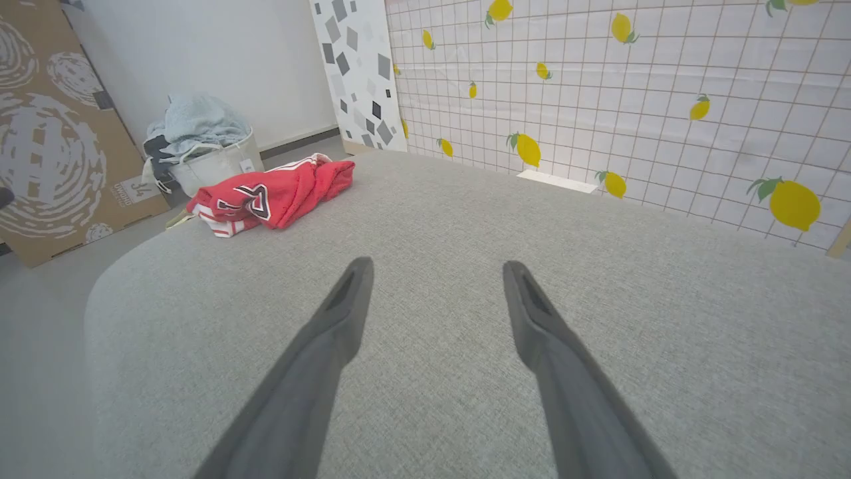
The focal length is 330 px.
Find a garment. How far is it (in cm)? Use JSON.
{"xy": [270, 197], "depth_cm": 37.3}
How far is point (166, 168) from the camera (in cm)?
129.9
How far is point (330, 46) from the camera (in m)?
1.43
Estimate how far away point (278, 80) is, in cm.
182.8
